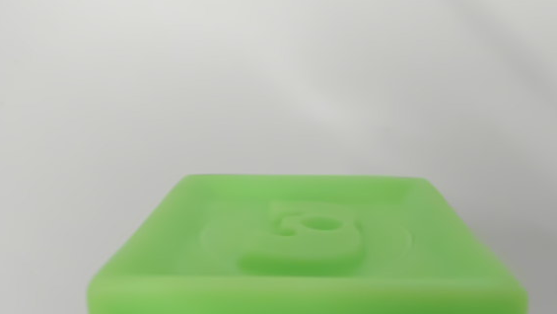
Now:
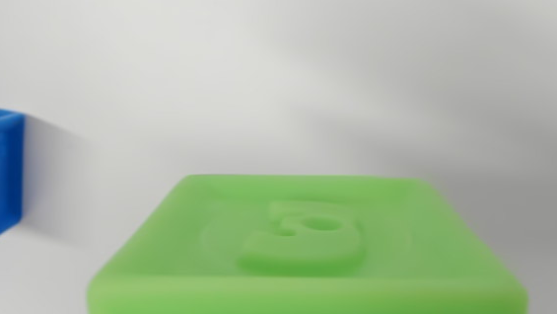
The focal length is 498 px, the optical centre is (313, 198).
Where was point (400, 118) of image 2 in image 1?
[60, 30]
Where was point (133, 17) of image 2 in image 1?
out of view
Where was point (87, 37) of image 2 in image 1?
out of view
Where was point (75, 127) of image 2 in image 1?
out of view
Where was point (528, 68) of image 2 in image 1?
[199, 14]
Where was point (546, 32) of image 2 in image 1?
out of view
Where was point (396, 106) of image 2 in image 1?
[57, 14]
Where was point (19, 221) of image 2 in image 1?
out of view
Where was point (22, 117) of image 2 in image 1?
out of view
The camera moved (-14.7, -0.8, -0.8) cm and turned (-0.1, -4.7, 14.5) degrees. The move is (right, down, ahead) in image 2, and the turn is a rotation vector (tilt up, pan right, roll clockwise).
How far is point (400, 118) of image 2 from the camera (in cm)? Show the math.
Same point in image 1: (60, 30)
Lens distortion: small
Corrected for the turn = (60, 30) rotated by (0.1, 4.7, -14.5) degrees = (77, 97)
Shift in x = 77 - 400 = -323 px
Pixels from centre = 77 - 313 = -236 px
Depth = (focal length * move right - pixels from centre * move ahead) / shift = (498 * (-14.7) - (-236) * (-0.8)) / (-323) = (-7320.6 - 188.8) / (-323) = -7509.4 / (-323) = 23.2 cm
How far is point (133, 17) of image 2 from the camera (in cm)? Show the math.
Same point in image 1: out of view, so can't triangulate
Depth by eye ~ 22.1 cm
